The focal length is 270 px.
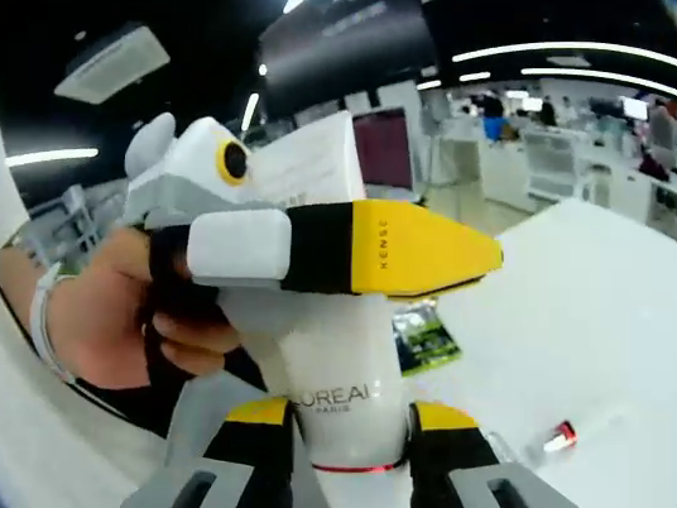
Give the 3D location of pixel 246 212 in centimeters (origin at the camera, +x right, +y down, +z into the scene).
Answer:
(-2.4, -1.1, 6.8)

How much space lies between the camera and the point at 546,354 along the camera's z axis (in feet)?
0.999

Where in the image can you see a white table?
(610, 316)

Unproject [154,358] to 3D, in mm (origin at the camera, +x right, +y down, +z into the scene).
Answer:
(-104, 55, 116)

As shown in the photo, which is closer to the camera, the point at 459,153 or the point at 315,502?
the point at 315,502

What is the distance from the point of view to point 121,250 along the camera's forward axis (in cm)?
8.9

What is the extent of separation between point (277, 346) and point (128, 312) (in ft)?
0.273

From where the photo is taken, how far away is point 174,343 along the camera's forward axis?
0.117 metres

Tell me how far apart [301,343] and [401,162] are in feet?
2.062

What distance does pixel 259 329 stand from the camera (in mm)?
92

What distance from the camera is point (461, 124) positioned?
275.2 cm

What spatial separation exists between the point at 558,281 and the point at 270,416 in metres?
0.604

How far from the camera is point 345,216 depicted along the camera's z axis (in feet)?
0.231

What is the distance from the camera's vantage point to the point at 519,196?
2.180 metres

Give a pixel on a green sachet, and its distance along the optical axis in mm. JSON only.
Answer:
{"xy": [425, 335], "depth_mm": 422}

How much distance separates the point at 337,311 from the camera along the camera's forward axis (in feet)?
0.290

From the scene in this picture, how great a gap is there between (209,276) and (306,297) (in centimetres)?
3.4

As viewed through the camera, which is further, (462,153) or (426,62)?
(462,153)

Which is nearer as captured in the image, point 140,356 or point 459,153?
point 140,356
